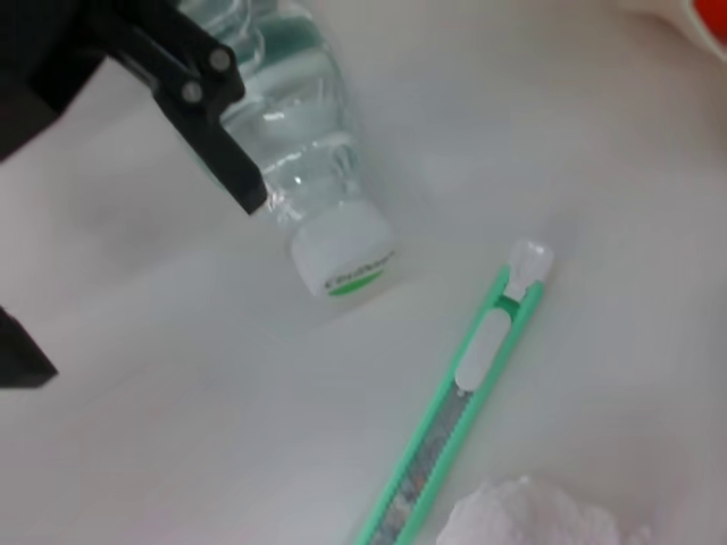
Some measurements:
Depth estimate for the point at (486, 410), please. Roughly is fine. Tell me briefly.

The z-distance from the camera to the point at (486, 410) is 22 cm.

Let me check the distance from the point at (419, 226) to the point at (454, 309). Roughly is fine. Tell me briefly.

The real-world distance between the point at (419, 226) and the point at (454, 309) is approximately 3 cm.

What distance separates the point at (658, 128) from the camera? Roughly is fine. Tell me briefly.

Along the camera's viewing axis, the point at (658, 128) is 24 cm out.

